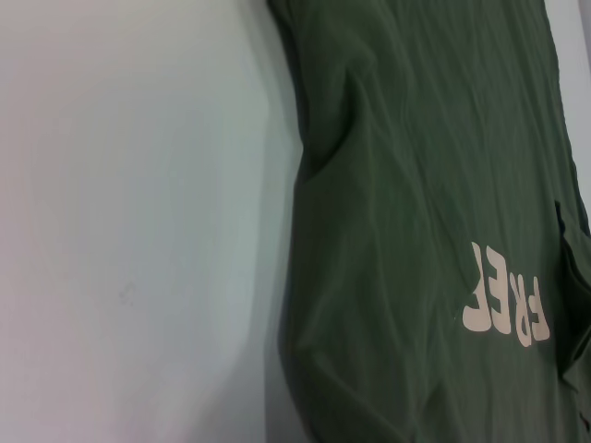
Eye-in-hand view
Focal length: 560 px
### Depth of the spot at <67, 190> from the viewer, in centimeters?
13.7 cm

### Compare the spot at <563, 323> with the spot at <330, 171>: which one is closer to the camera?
The spot at <330, 171>

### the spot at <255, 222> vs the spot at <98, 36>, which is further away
The spot at <255, 222>

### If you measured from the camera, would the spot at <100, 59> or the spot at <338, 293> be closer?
The spot at <100, 59>

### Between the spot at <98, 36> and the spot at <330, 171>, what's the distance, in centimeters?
8.9 cm

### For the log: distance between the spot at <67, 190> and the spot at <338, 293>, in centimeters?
9.3 cm

